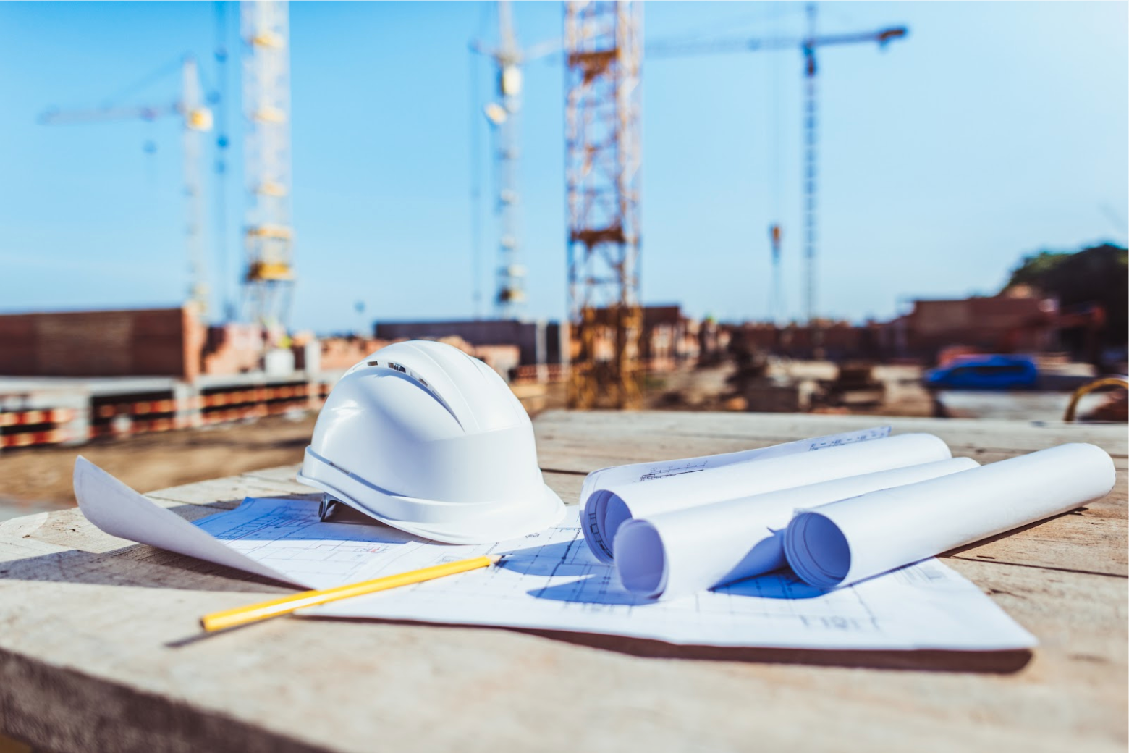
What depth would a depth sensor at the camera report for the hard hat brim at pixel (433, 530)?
0.659 meters
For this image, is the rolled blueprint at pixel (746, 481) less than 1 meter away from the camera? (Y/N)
Y
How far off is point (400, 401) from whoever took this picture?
0.702 meters
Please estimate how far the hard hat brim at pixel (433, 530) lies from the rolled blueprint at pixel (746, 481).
0.256 meters
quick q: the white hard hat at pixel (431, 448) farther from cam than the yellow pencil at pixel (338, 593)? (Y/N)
Y
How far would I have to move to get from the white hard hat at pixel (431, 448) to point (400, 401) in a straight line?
0.053 meters
